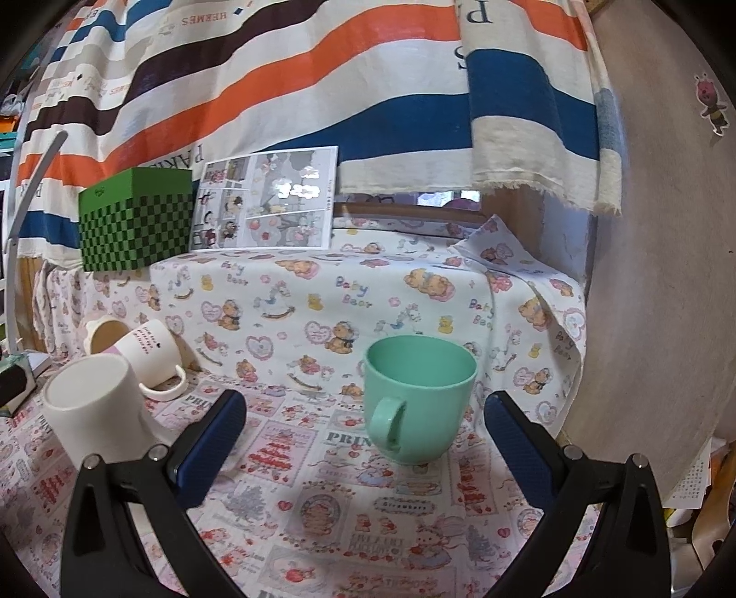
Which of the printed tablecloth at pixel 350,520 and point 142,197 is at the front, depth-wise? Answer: The printed tablecloth at pixel 350,520 is closer.
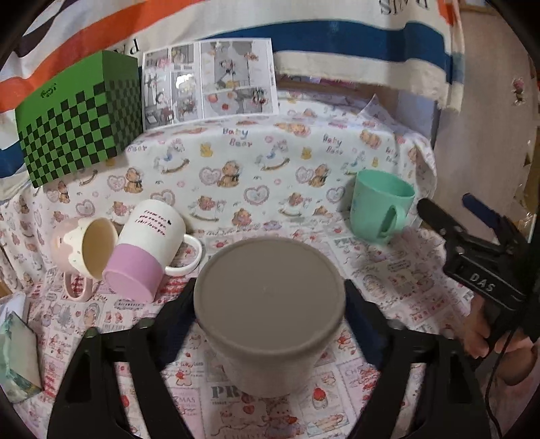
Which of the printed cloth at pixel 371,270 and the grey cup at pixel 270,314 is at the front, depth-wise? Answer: The grey cup is closer.
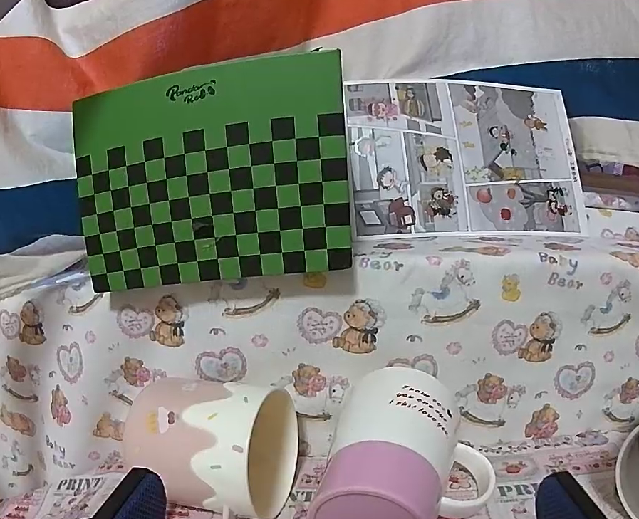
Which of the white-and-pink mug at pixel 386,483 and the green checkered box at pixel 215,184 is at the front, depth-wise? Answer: The white-and-pink mug is closer.
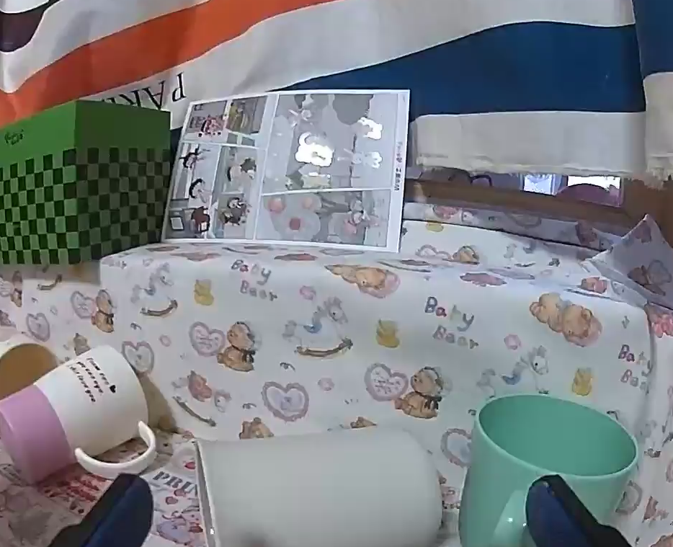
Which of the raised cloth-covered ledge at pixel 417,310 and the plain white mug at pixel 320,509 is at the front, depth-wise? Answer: The plain white mug is closer.
